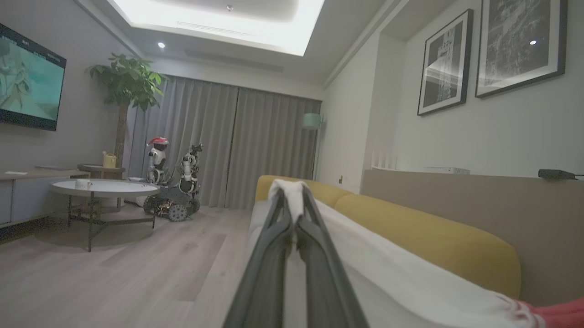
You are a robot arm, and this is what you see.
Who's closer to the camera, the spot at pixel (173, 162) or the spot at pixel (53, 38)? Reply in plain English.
That's the spot at pixel (53, 38).

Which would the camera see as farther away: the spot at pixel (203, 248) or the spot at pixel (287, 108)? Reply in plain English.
The spot at pixel (287, 108) is the farther one.

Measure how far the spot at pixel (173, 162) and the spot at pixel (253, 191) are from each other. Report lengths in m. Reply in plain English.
That's roughly 1.36 m.

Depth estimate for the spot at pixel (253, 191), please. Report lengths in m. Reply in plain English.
The camera is 3.74 m from the spot at pixel (253, 191).

